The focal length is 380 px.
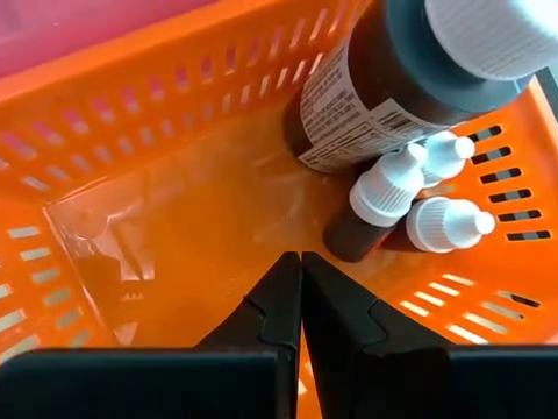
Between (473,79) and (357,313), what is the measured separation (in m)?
0.048

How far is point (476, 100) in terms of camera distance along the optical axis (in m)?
0.071

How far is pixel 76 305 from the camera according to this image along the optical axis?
0.117 m

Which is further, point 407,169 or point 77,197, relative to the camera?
point 77,197

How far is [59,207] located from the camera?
0.412 ft

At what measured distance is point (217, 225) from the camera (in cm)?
13.8

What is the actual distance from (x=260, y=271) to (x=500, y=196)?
3.32 inches

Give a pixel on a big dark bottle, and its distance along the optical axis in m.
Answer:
(391,70), 0.074 m

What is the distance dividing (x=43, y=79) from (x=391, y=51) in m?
0.068

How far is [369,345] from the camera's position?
5.8 cm

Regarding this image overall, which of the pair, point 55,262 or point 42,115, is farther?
point 55,262

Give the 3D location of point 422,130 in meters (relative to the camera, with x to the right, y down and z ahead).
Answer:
(0.032, -0.018, 0.086)

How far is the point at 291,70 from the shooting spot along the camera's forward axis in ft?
0.399

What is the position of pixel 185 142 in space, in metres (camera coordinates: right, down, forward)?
(-0.034, -0.024, 0.136)

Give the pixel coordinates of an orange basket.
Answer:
(135, 175)

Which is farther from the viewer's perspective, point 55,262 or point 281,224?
point 281,224

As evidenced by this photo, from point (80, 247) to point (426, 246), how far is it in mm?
113

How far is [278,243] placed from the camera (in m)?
0.143

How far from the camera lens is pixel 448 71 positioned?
7.0 centimetres
